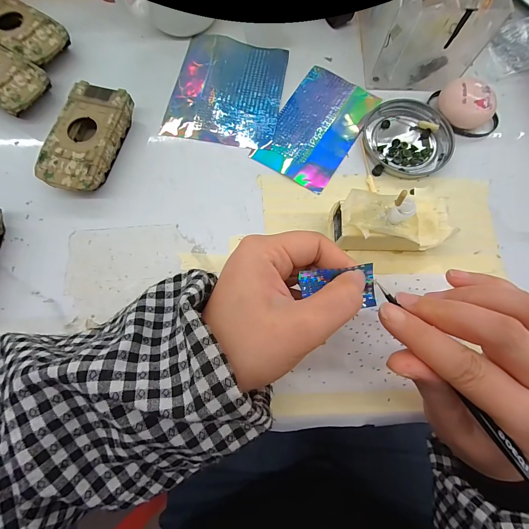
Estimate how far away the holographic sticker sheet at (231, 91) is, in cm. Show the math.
Opposite edges: (174, 85), (279, 106)
Real size ≈ 10.5 cm
Apparent size = √((279 − 174)² + (106 − 85)²) = 107 px
Focal length ≈ 280 px
Distance from the camera = focal length × real size ÷ apparent size = 280 × 10.5 ÷ 107 = 27.5 cm
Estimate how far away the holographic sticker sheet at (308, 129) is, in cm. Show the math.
Opposite edges: (347, 81), (284, 175)
Real size ≈ 10.5 cm
Apparent size = √((347 − 284)² + (175 − 81)²) = 113 px
Distance from the camera = focal length × real size ÷ apparent size = 280 × 10.5 ÷ 113 = 26.0 cm
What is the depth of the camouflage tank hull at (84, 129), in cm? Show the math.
Opposite edges: (108, 88), (61, 189)
Real size ≈ 9.6 cm
Apparent size = √((108 − 61)² + (189 − 88)²) = 111 px
Distance from the camera = focal length × real size ÷ apparent size = 280 × 9.6 ÷ 111 = 24.2 cm
